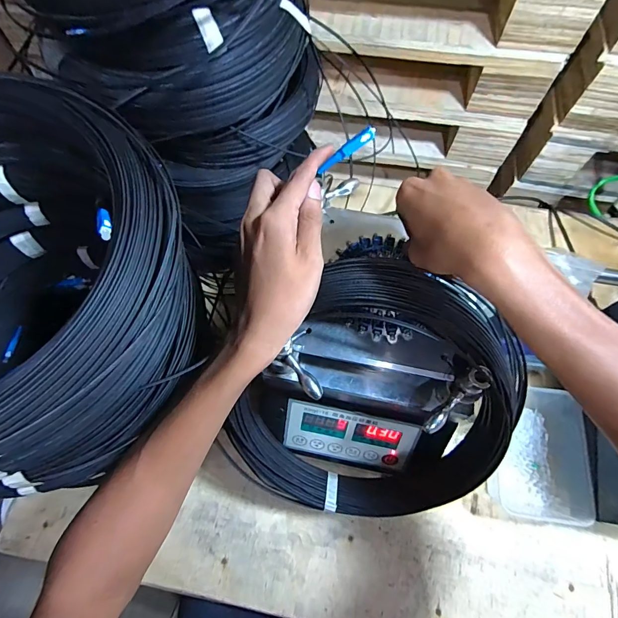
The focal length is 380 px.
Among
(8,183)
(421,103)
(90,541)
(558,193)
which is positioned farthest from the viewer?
(558,193)

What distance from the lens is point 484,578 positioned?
513 mm

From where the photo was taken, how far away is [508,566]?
0.52 m

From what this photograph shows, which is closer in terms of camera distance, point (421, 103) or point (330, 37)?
point (330, 37)

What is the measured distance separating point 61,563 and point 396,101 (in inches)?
33.93

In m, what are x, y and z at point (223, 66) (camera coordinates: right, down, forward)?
(-0.095, -0.269, 0.428)

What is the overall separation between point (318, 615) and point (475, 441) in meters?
0.33

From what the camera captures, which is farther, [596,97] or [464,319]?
[596,97]

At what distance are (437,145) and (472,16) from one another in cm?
24.9

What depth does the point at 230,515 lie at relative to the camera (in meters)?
0.54

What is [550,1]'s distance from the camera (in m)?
0.57

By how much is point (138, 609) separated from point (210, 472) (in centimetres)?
88.2

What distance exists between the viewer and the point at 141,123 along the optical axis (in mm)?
426

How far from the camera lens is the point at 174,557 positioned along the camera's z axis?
1.667 ft

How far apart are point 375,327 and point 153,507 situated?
24.5 centimetres

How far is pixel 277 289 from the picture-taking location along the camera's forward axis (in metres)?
0.29

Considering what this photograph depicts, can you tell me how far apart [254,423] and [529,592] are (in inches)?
17.65

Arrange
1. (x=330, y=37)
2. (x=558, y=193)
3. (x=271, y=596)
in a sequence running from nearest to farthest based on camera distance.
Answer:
1. (x=271, y=596)
2. (x=330, y=37)
3. (x=558, y=193)

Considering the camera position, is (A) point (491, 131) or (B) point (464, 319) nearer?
(B) point (464, 319)

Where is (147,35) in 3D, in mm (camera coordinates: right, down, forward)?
(-163, -275, 387)

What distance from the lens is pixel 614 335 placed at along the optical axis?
0.23m

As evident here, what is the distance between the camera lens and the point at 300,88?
0.52 m

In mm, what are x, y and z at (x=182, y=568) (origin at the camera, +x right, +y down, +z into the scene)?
(-175, 358, 502)
